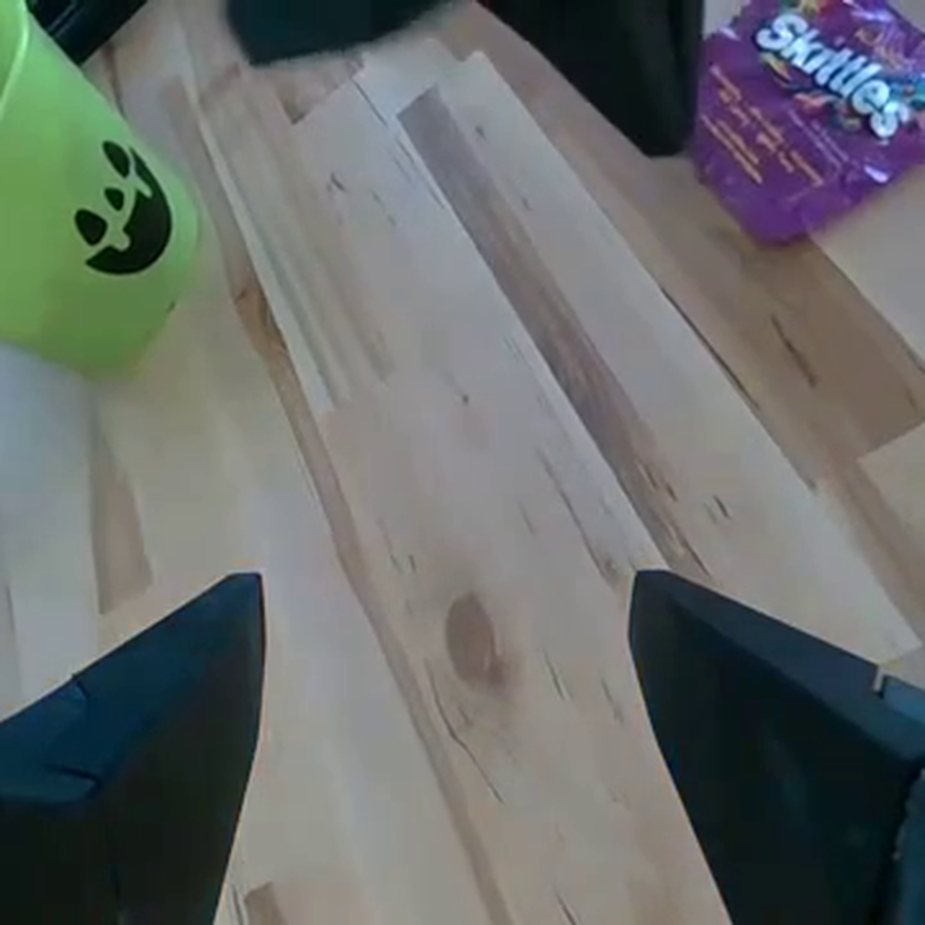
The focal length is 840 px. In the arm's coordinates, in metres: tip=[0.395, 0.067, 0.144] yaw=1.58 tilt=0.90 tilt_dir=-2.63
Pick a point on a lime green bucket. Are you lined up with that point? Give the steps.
Lime green bucket: at (47, 258)
Spot straight below the gripper: (708, 715)
Error right in the picture: about -0.214 m
Error up in the picture: about 0.181 m
Picture right, in the arm's axes = (cos(yaw), sin(yaw)) = (cos(1.58), sin(1.58)) = (-0.009, 1.000)
Picture up, in the arm's axes = (-sin(yaw), cos(yaw)) = (-1.000, -0.009)
Move = error right * picture right + error up * picture up = -0.214 * (-0.009, 1.000) + 0.181 * (-1.000, -0.009) = (-0.179, -0.216) m
New position = tip + move = (0.395, 0.067) + (-0.179, -0.216) = (0.216, -0.149) m
Distance to move = sqrt((-0.179)^2 + (-0.216)^2) = 0.281 m
Lined up (within 0.02 m)? 0.281 >= 0.02, so no
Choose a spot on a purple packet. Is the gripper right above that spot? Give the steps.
Purple packet: at (836, 93)
Spot straight below the gripper: (708, 715)
Error right in the picture: about 0.066 m
Error up in the picture: about 0.183 m
Picture right, in the arm's axes = (cos(yaw), sin(yaw)) = (cos(1.58), sin(1.58)) = (-0.009, 1.000)
Picture up, in the arm's axes = (-sin(yaw), cos(yaw)) = (-1.000, -0.009)
Move = error right * picture right + error up * picture up = 0.066 * (-0.009, 1.000) + 0.183 * (-1.000, -0.009) = (-0.184, 0.064) m
New position = tip + move = (0.395, 0.067) + (-0.184, 0.064) = (0.211, 0.131) m
Distance to move = sqrt((-0.184)^2 + 0.064^2) = 0.195 m
Lined up (within 0.02 m)? 0.195 >= 0.02, so no
